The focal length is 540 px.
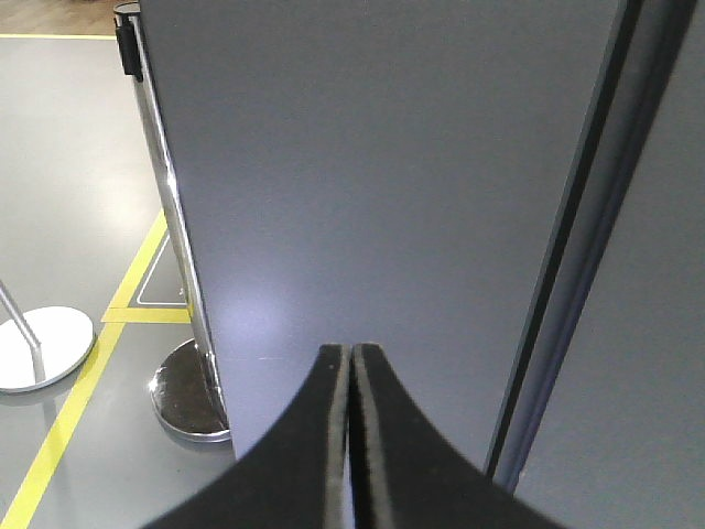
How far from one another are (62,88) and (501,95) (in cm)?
297.4

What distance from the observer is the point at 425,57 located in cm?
44.0

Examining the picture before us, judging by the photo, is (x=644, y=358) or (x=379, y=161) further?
(x=644, y=358)

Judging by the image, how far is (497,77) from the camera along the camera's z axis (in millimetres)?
449

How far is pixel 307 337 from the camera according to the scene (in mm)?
642

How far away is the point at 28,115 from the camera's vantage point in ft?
8.541

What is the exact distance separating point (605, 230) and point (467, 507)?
541 millimetres

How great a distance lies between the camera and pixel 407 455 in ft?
0.245

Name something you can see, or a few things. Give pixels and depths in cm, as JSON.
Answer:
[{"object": "door", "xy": [375, 187], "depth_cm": 51.6}]

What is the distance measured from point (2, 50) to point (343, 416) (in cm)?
407.7

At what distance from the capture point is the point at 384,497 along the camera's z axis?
66mm

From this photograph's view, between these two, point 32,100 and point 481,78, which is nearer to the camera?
point 481,78

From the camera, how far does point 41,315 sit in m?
1.475

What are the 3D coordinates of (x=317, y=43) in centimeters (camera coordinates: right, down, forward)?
(-2.6, -16.2, 43.5)

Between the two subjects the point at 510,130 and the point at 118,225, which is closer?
the point at 510,130

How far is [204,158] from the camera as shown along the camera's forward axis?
1.637 ft

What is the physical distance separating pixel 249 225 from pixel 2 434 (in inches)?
42.14

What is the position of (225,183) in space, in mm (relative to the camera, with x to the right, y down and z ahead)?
(-119, -60, 516)
